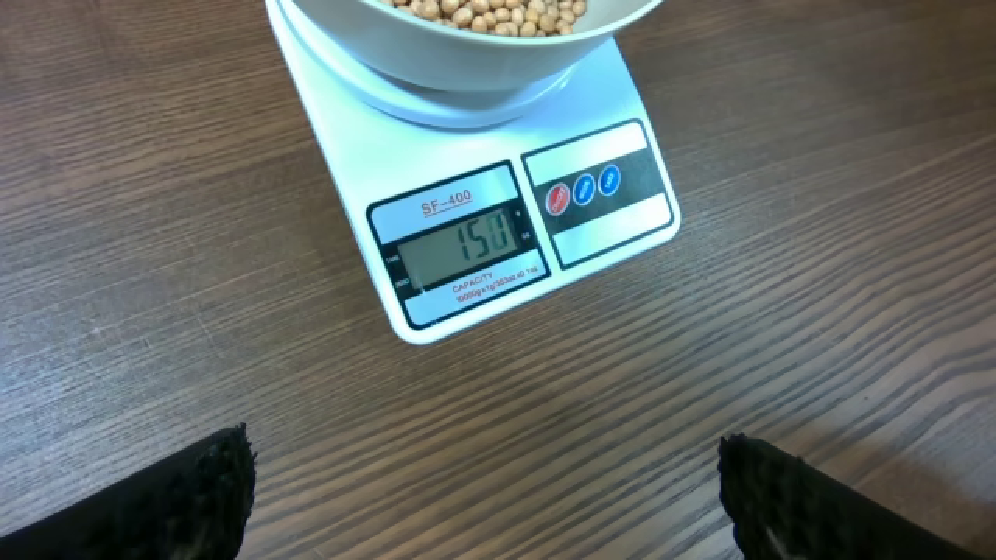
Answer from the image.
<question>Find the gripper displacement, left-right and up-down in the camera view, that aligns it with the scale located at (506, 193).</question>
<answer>right: 3 millimeters, up: 9 millimeters</answer>
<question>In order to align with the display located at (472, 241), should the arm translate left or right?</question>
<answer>left</answer>
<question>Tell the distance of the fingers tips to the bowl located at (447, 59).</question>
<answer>117 millimeters</answer>
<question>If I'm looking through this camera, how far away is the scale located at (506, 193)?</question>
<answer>223 millimeters</answer>
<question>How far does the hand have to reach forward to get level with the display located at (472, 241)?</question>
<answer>133 millimeters</answer>
